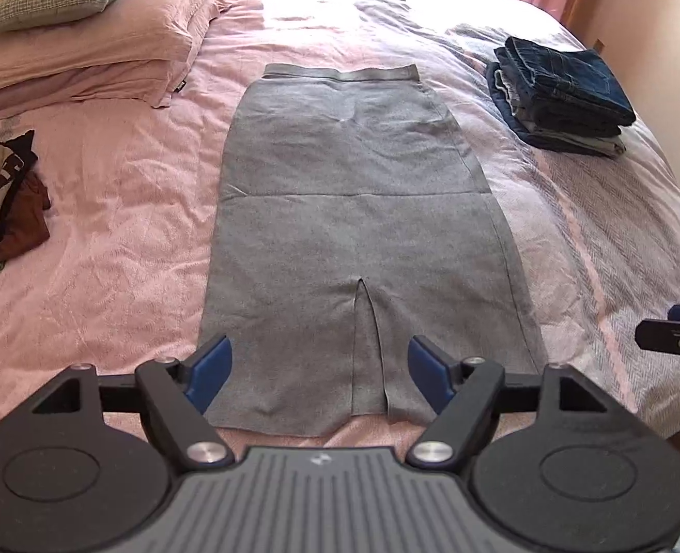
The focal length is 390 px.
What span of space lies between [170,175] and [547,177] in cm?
68.4

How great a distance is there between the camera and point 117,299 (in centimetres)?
45.0

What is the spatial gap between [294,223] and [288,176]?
0.327 ft

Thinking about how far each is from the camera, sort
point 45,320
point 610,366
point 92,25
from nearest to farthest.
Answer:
point 45,320
point 610,366
point 92,25

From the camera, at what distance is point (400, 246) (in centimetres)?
53.2

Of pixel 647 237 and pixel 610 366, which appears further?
pixel 647 237

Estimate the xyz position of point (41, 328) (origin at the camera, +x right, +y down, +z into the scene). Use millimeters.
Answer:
(-411, 82, 411)

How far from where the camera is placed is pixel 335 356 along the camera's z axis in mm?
445

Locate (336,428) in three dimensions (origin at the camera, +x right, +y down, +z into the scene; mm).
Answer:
(-3, 170, 408)

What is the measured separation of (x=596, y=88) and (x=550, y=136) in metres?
0.174

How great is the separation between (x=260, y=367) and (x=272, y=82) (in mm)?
567

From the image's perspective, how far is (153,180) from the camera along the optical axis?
0.565 metres

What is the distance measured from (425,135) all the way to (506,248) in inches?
10.58

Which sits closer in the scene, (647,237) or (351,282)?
(351,282)

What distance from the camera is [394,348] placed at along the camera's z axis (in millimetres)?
455

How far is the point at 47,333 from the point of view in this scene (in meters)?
0.410

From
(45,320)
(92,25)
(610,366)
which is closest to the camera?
(45,320)

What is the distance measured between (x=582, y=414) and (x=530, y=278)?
511 millimetres

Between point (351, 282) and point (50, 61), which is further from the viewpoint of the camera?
point (50, 61)

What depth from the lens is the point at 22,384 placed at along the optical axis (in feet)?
1.216

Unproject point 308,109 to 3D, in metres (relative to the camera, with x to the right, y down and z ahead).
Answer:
(-0.056, -0.306, 0.657)

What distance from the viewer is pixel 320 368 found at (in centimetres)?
43.8

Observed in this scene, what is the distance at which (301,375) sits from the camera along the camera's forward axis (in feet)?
1.415
